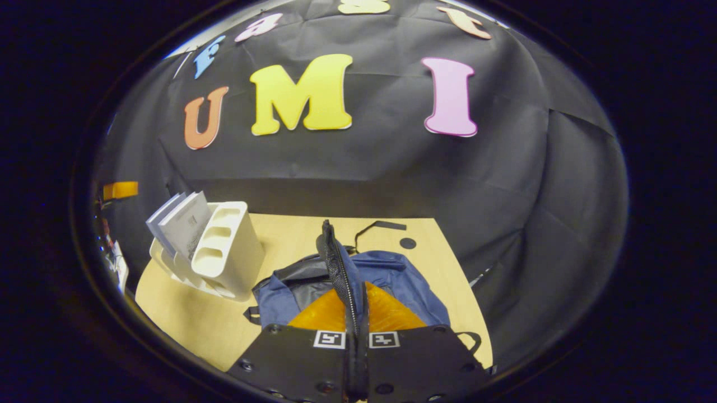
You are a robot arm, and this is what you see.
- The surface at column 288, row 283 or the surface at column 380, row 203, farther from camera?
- the surface at column 380, row 203
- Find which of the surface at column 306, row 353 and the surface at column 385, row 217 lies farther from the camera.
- the surface at column 385, row 217
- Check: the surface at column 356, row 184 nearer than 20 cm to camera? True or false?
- false
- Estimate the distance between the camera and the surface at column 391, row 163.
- around 54.3 cm
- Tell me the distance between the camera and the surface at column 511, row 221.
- around 59.3 cm
